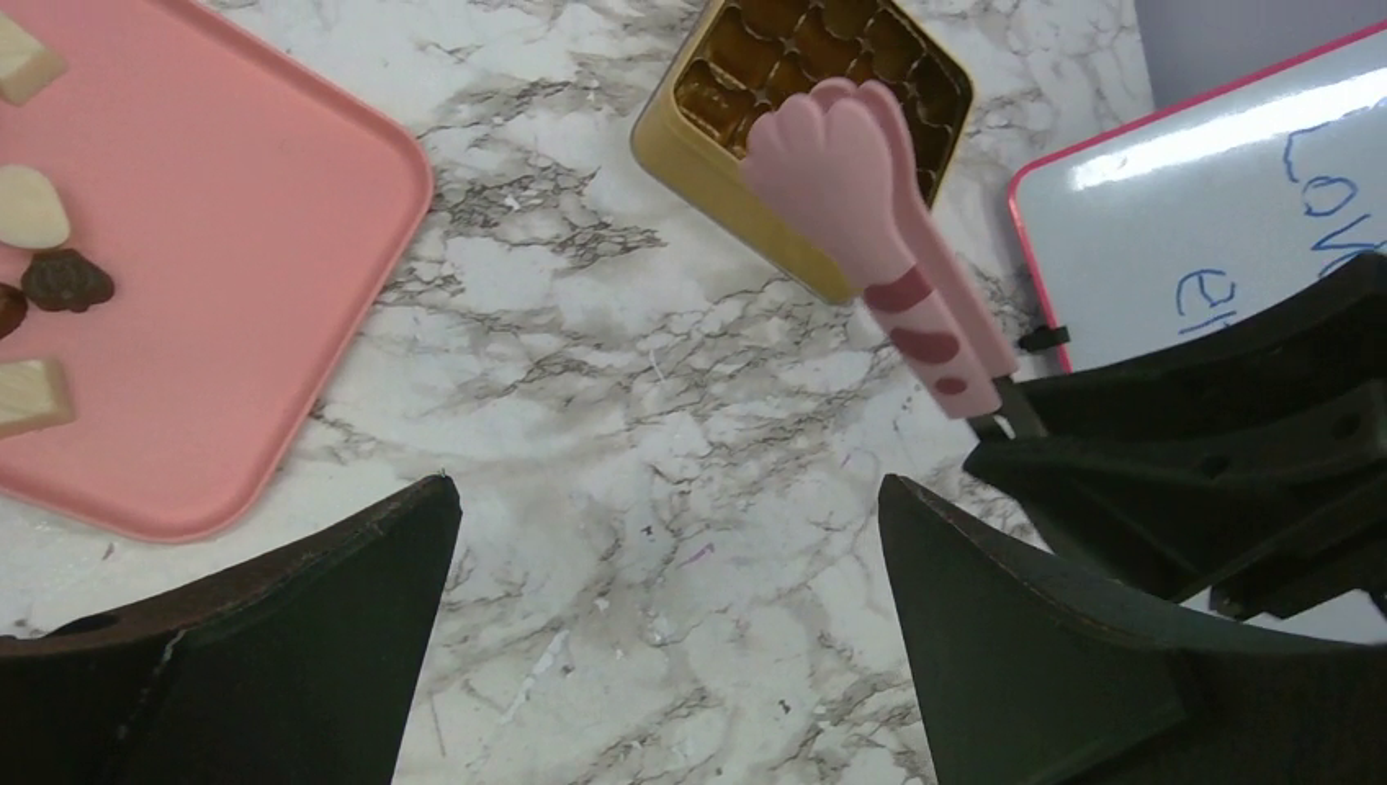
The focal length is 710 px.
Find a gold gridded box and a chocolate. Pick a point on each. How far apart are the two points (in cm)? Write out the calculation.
Gold gridded box: pixel (767, 44), depth ≈ 41.9 cm
Chocolate: pixel (64, 282), depth ≈ 28.1 cm
Difference in the image plane ≈ 33.8 cm
Depth difference = 41.9 - 28.1 = 13.8 cm
Total distance = √(difference in the image plane² + depth difference²) = √(33.8² + 13.8²) = 36.5 cm
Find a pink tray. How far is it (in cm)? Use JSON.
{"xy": [247, 188], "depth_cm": 32.7}
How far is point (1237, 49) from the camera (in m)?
0.658
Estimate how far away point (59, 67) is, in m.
0.298
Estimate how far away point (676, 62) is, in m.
0.383
